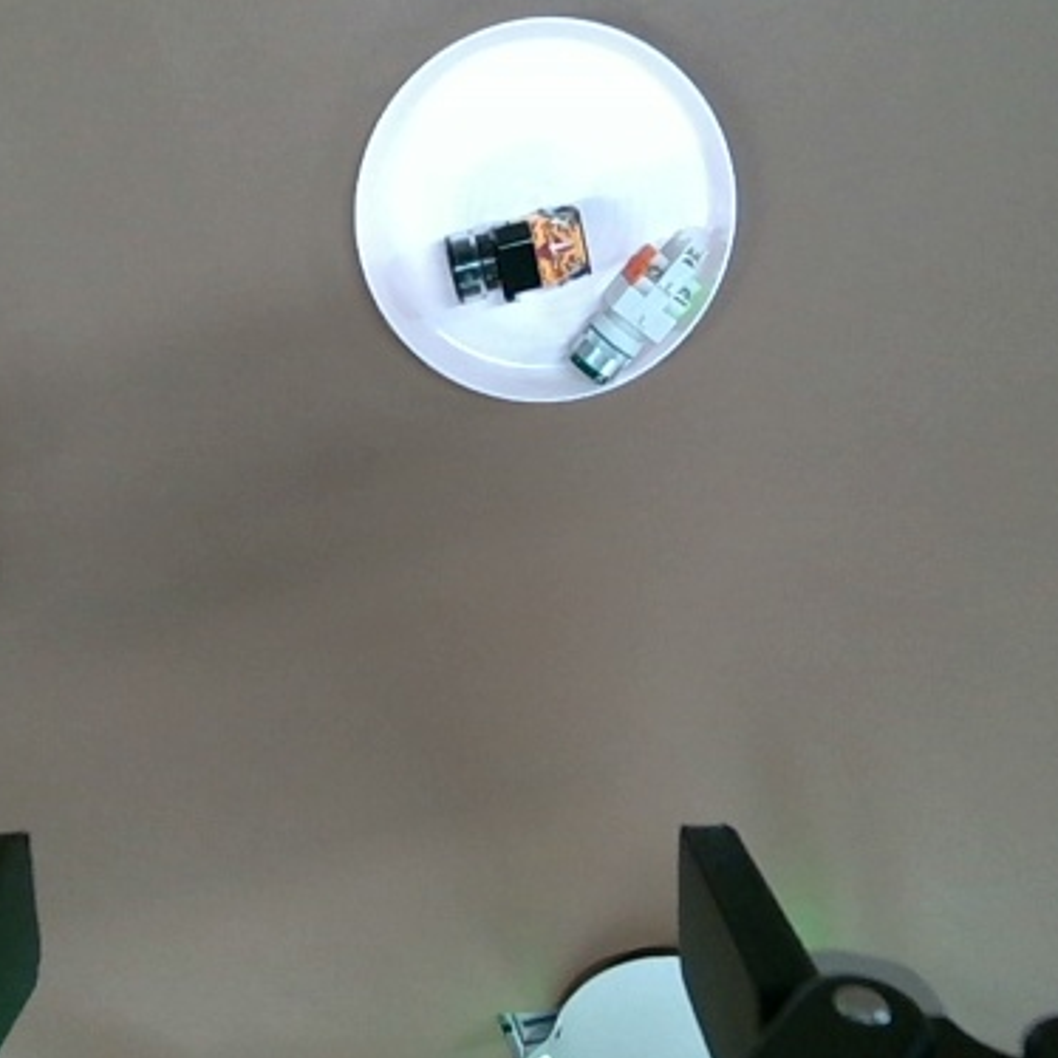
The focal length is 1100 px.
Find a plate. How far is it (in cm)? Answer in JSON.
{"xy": [510, 111], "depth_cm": 53.2}
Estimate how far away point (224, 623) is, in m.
0.630
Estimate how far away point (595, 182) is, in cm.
54.2
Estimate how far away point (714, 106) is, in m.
0.532
